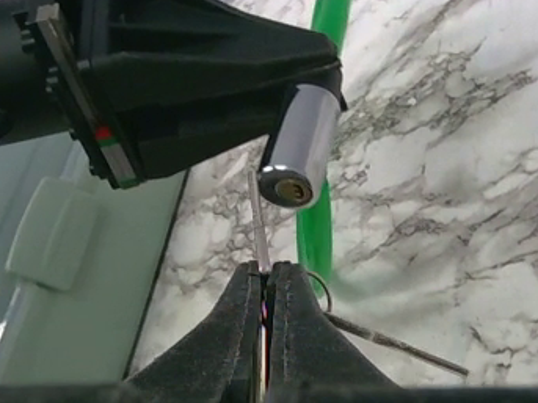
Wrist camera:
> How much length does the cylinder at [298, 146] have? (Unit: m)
~0.045 m
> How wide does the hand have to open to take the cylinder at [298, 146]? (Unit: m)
~0.020 m
